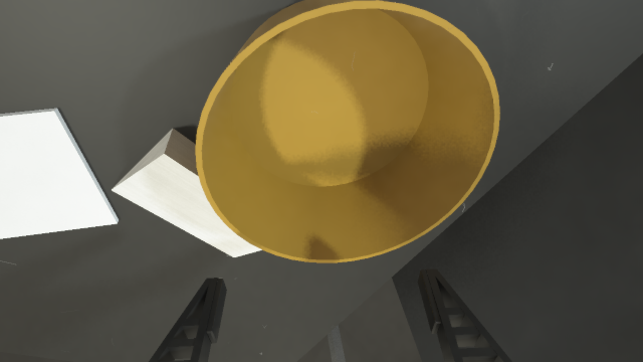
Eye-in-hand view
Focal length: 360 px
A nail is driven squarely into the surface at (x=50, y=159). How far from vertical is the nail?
0 degrees
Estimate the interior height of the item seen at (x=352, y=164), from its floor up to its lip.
1.9 inches
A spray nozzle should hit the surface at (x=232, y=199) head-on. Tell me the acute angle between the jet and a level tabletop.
9 degrees
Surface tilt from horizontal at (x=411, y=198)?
81 degrees
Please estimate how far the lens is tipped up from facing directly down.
39 degrees
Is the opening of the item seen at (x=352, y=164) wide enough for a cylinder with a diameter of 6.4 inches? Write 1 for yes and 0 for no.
0
